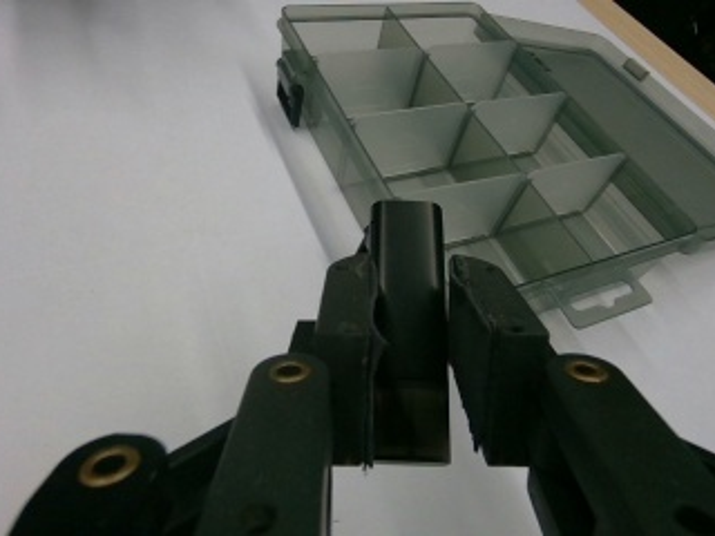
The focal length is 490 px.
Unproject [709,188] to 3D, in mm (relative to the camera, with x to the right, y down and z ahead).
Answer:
(216, -49, 290)

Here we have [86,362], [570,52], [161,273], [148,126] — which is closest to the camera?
[86,362]

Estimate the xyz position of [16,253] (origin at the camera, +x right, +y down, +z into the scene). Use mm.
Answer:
(-135, -6, 194)

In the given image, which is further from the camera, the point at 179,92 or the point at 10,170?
the point at 179,92

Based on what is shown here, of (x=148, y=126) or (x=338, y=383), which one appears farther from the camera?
(x=148, y=126)

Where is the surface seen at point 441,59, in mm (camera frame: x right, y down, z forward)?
(46, -114, 263)

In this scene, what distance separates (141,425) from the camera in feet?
0.539

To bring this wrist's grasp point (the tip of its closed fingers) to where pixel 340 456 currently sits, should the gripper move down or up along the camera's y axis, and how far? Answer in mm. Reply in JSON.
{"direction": "down", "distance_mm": 23}

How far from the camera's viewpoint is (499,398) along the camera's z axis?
7.2cm

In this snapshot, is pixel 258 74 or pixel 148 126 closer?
pixel 148 126

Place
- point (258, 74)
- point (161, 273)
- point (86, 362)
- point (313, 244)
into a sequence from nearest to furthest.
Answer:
point (86, 362), point (161, 273), point (313, 244), point (258, 74)

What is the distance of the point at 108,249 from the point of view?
0.202 meters

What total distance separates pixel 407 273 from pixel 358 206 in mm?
133

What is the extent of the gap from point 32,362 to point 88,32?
210mm

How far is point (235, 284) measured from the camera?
0.202 m

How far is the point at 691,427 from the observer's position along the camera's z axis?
0.644 feet

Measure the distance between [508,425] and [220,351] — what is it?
0.438 feet

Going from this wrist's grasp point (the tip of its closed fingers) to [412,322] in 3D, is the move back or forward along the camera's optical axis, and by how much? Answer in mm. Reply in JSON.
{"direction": "back", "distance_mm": 25}

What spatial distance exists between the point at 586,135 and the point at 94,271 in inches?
9.51

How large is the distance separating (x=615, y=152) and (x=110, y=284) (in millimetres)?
236

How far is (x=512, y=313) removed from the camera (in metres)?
0.076

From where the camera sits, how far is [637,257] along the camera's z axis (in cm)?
19.5

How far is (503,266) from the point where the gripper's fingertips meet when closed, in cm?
13.0

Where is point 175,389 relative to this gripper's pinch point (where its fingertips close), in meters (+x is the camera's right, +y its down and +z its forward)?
(-0.076, 0.037, 0.061)

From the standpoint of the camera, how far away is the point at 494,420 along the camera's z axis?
7.3 centimetres

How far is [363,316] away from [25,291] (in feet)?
0.548

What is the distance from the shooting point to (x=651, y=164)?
0.966 ft
